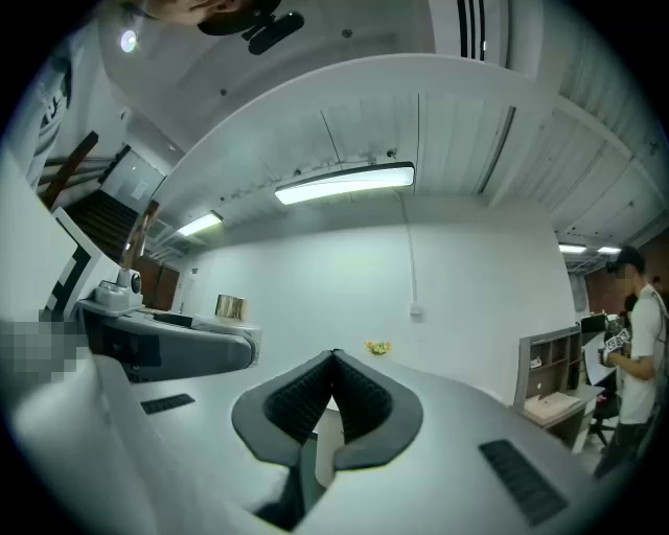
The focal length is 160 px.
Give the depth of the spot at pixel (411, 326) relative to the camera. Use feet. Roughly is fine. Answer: Around 4 ft.
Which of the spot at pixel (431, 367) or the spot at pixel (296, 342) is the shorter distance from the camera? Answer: The spot at pixel (431, 367).
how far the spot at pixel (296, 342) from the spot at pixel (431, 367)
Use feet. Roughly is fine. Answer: Around 4 ft.
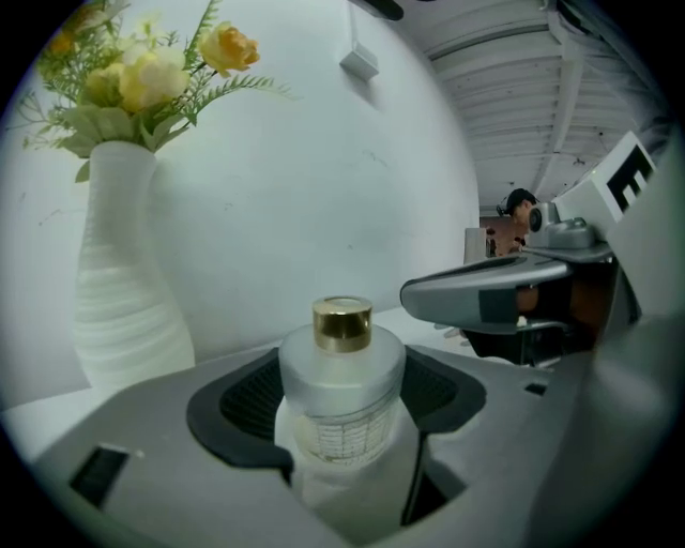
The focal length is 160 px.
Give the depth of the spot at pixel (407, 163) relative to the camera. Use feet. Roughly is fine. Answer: Around 1 ft.
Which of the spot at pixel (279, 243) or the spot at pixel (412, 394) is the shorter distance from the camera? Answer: The spot at pixel (412, 394).
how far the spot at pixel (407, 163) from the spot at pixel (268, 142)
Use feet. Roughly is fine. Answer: Around 1 ft.
